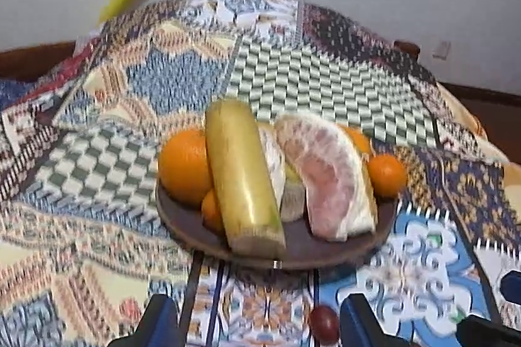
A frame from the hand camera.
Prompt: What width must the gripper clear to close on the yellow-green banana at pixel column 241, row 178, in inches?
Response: 1.4 inches.

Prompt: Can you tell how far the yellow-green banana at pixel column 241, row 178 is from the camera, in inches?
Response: 9.3 inches.

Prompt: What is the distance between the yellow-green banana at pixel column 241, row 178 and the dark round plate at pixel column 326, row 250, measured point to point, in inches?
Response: 3.0 inches.

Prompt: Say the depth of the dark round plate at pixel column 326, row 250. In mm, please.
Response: 256 millimetres.

